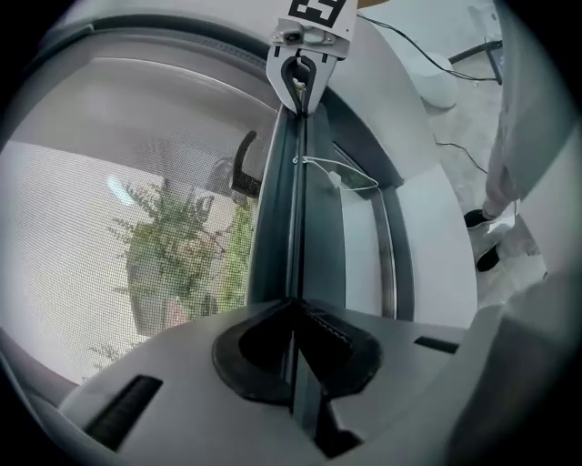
what is distance of the spot at pixel (x=328, y=313) to the camera
around 79 millimetres
Can you tell how far the spot at pixel (x=383, y=286) is from the camera?
around 560 millimetres
Tell me how far into the scene the spot at pixel (x=407, y=299) sits, measured from the camera.
around 468 millimetres
how far away is the spot at pixel (x=391, y=240) from the camera in this shot
around 589 millimetres
distance from the spot at pixel (x=407, y=299) to the spot at pixel (x=266, y=219)?
around 705 millimetres
Find the depth of the spot at pixel (x=266, y=219).
around 123 millimetres
